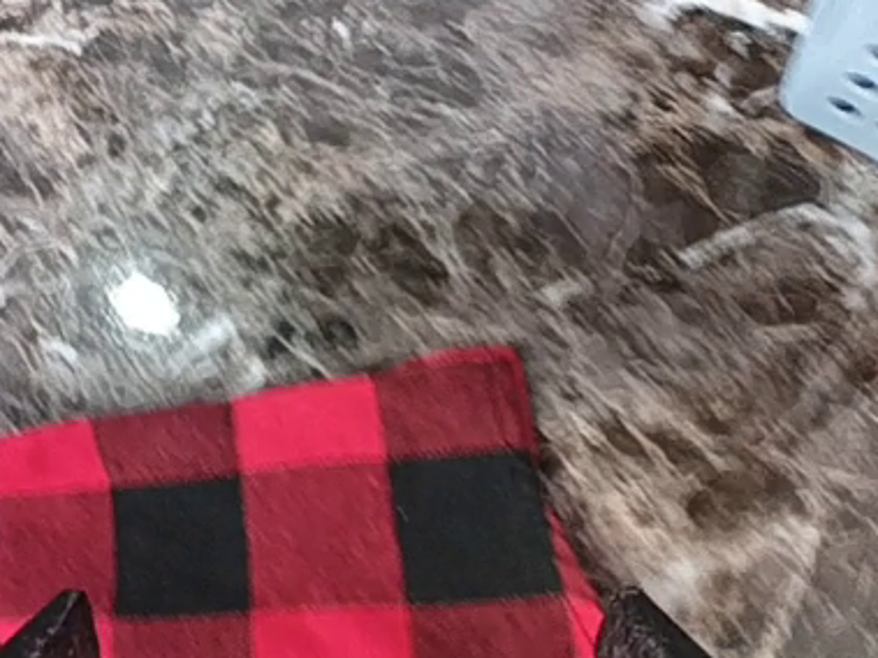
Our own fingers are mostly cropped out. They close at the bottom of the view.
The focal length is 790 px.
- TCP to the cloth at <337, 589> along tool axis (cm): 6.6
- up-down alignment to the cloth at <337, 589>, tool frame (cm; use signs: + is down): 7.4
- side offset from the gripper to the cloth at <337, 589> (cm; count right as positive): -0.3
